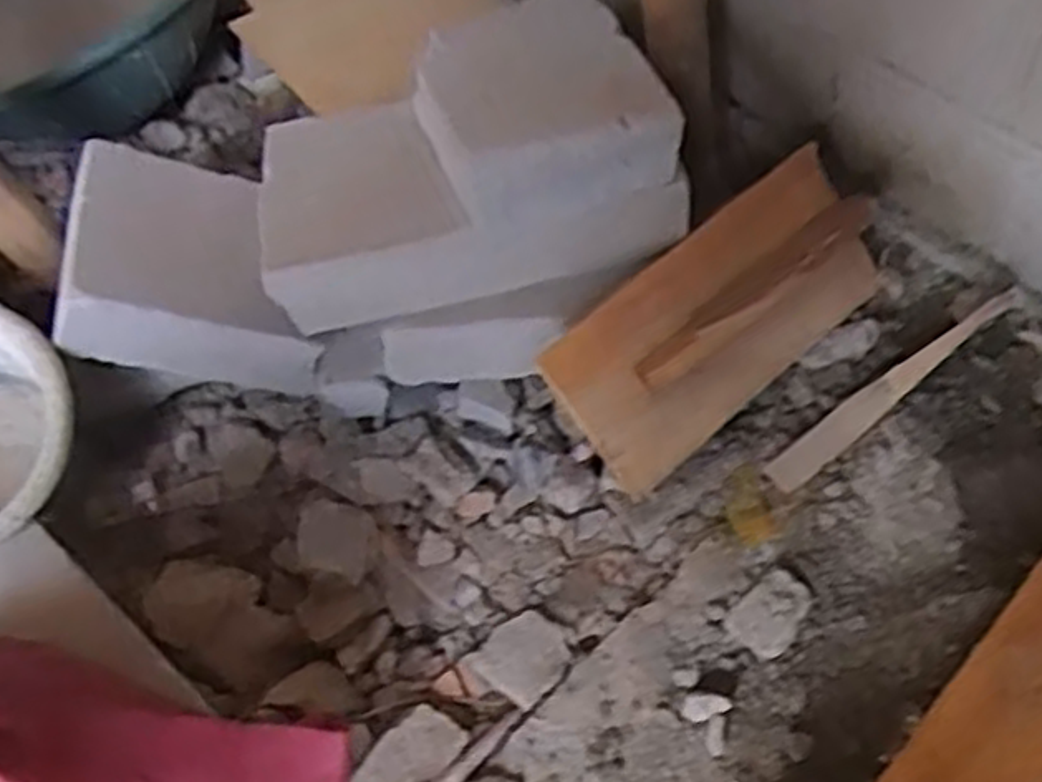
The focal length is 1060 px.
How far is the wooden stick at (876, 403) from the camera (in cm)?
115.9
